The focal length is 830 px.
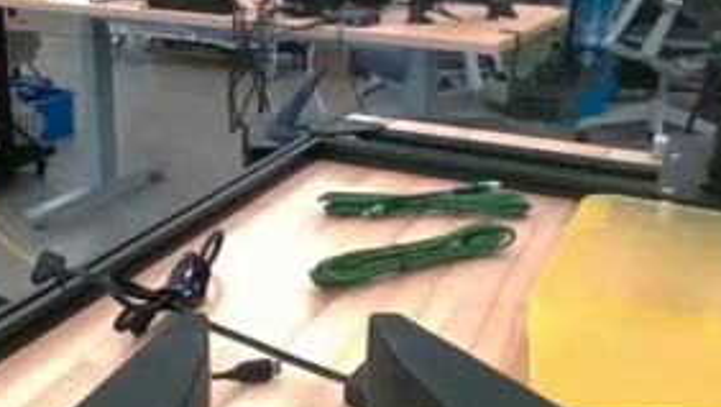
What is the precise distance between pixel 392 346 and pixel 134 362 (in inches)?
1.16

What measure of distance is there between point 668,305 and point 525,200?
174mm

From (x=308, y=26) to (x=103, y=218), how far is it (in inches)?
47.62

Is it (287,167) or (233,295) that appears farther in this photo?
(287,167)

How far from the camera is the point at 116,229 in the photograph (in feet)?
9.221

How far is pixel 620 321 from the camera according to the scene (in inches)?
21.18

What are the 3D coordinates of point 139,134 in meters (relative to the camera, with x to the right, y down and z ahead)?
(-1.053, -0.329, 3.828)

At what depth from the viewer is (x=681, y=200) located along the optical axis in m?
0.702

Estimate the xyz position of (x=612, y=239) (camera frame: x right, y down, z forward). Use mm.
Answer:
(156, 23, 560)

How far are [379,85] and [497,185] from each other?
1922 mm

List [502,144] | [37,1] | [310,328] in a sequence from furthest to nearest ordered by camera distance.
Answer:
[37,1]
[502,144]
[310,328]

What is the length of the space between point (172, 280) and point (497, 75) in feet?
5.817

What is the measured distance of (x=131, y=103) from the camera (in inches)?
170.40

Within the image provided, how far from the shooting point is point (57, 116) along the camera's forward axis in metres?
3.480

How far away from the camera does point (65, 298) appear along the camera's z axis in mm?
487

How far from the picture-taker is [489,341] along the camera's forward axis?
1.661 feet

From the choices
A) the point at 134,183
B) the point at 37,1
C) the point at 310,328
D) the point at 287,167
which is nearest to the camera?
the point at 310,328

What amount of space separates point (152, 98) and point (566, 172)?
12.965 ft

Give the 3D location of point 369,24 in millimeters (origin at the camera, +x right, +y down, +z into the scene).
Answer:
(14, -453, 2135)

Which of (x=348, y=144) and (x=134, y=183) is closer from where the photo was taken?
(x=348, y=144)

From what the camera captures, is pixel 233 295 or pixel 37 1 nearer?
pixel 233 295

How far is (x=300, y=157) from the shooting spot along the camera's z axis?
0.795 meters

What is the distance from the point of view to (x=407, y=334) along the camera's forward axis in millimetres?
101
